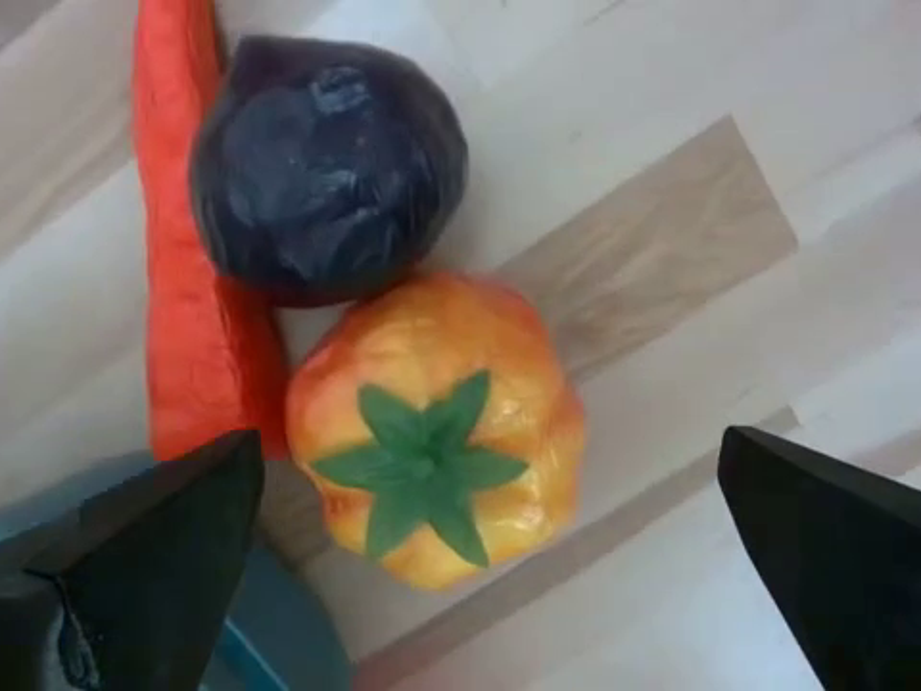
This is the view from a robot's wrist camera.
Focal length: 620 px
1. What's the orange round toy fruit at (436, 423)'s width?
63 millimeters
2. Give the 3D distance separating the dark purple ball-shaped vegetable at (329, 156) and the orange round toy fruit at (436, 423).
60 millimeters
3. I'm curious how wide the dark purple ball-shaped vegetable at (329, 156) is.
55 millimeters
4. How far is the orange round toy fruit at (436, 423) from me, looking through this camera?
136 millimeters
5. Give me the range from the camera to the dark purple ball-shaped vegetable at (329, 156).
124 millimeters
